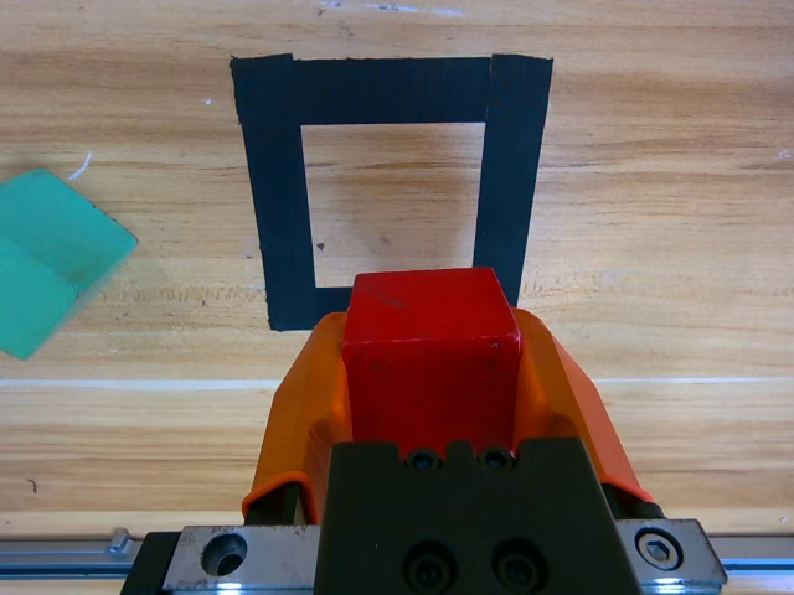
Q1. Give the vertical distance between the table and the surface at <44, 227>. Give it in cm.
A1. ~2.7 centimetres.

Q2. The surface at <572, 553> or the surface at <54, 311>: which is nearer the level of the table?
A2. The surface at <54, 311>.

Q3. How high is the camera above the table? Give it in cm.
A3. ~17.2 centimetres.

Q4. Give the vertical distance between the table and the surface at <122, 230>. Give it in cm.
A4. ~0.0 centimetres.

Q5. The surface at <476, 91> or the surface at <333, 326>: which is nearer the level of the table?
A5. The surface at <476, 91>.

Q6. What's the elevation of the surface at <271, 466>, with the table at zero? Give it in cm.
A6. ~11.1 centimetres.

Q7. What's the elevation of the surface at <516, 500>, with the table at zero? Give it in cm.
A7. ~12.6 centimetres.

